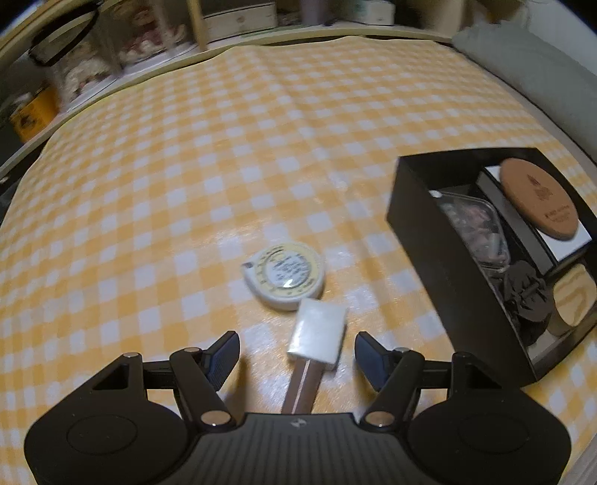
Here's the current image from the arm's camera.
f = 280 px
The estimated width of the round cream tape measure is 5.3 cm.
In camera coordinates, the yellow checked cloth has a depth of 23.2 cm.
